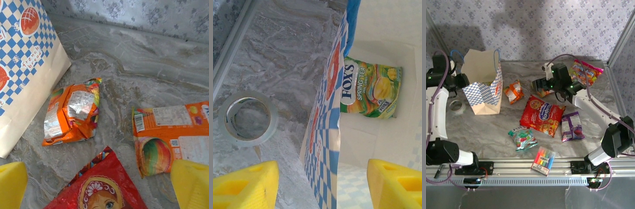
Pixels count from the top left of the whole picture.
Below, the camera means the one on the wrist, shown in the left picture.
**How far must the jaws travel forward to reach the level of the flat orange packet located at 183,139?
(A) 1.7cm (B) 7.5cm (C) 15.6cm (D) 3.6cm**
C

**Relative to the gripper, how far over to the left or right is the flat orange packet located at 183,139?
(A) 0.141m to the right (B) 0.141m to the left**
A

